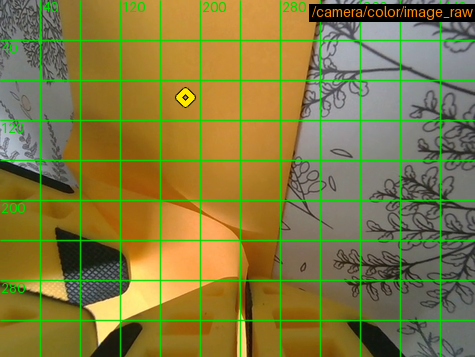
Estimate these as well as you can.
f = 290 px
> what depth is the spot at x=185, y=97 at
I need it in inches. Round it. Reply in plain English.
It's 3 inches away.
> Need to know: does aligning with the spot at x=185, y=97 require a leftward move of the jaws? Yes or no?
Yes
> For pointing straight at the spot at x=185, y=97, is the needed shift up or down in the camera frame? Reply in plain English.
In the picture, up.
